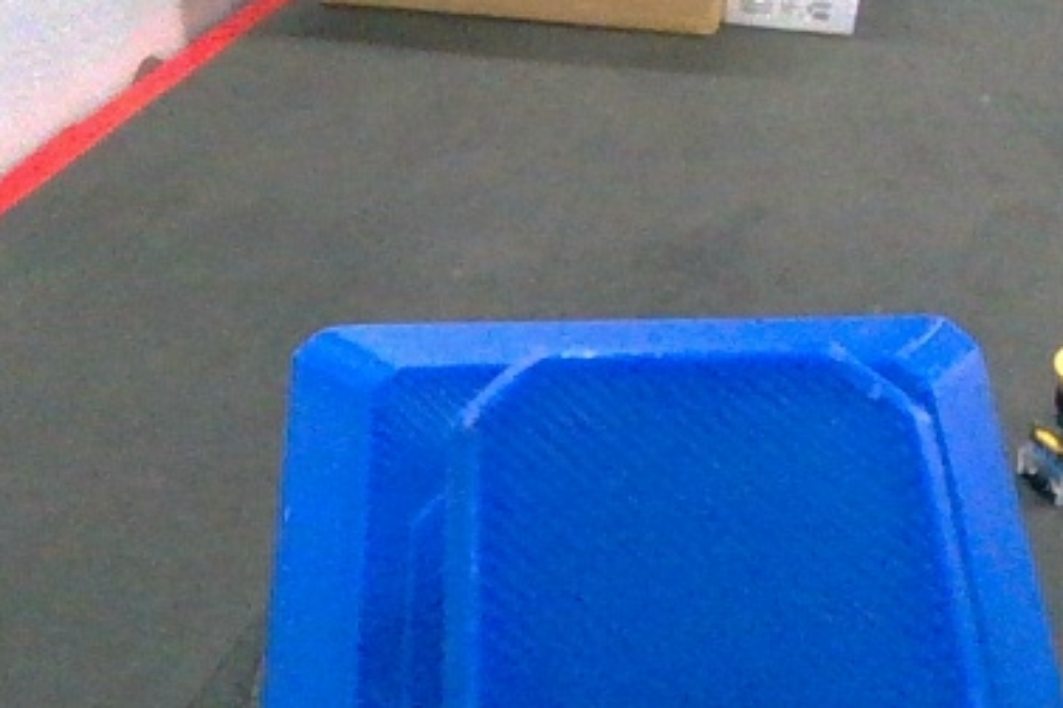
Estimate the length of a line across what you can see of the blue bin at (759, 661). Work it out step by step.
Real span ≈ 4.6 cm
Opposite edges: (269, 661), (1053, 661)
Span in the image = 1053 − 269 = 784 px
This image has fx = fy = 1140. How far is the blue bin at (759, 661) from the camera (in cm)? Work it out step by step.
Depth = focal length × real span / span in the image = 1140 × 4.6 / 784 = 6.7 cm
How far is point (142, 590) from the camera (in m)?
0.547
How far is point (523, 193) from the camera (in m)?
0.919
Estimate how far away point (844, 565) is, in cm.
6.7
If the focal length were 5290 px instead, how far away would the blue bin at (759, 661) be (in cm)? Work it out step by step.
Depth = focal length × real span / span in the image = 5290 × 4.6 / 784 = 31.0 cm
